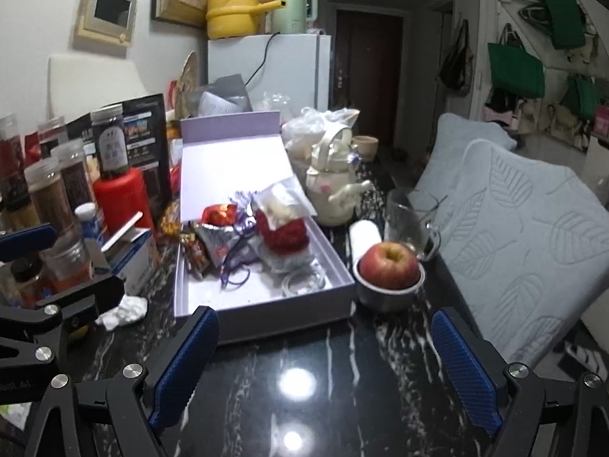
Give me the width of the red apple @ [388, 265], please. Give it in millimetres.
78 millimetres
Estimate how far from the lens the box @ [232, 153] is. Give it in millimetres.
571 millimetres
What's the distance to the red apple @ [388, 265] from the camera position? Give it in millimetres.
348 millimetres
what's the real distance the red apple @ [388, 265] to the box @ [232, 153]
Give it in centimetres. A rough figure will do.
40 centimetres
